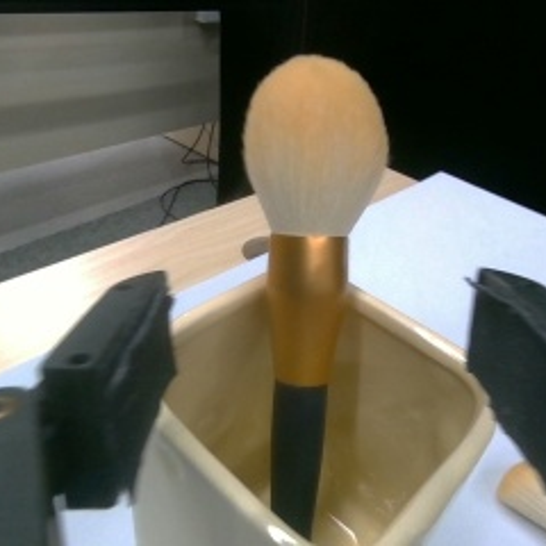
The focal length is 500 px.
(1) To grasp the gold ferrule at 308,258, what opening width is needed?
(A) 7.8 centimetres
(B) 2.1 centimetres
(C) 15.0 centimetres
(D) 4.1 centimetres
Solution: B
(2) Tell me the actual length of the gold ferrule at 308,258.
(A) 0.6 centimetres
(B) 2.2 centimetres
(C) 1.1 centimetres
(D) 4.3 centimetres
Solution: D
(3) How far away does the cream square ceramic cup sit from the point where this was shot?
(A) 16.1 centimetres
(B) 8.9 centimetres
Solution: A
